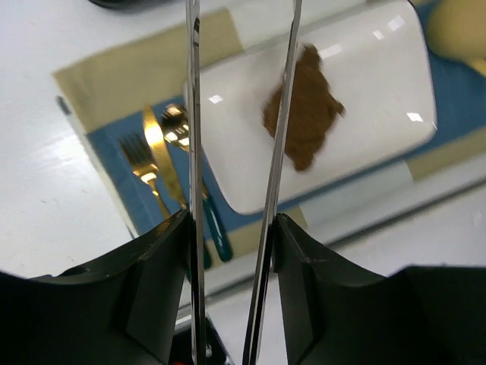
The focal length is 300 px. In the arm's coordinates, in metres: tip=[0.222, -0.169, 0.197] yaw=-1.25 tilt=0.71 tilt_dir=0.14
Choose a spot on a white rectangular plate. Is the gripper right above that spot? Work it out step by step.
White rectangular plate: at (372, 49)
Going straight down, the gripper lands at: (214, 173)
Gap right in the image ≈ 0.168 m
Gap up in the image ≈ 0.129 m
Image right, in the arm's axes = (cos(yaw), sin(yaw)) = (cos(-1.25), sin(-1.25)) = (0.315, -0.949)
Image up, in the arm's axes = (-sin(yaw), cos(yaw)) = (0.949, 0.315)
Move = gap right * image right + gap up * image up = 0.168 * (0.315, -0.949) + 0.129 * (0.949, 0.315) = (0.175, -0.119) m
New position = tip + move = (0.222, -0.169) + (0.175, -0.119) = (0.397, -0.288) m
Length of the move = sqrt(0.175^2 + (-0.119)^2) = 0.212 m
Lined up (within 0.02 m)? 0.212 >= 0.02, so no
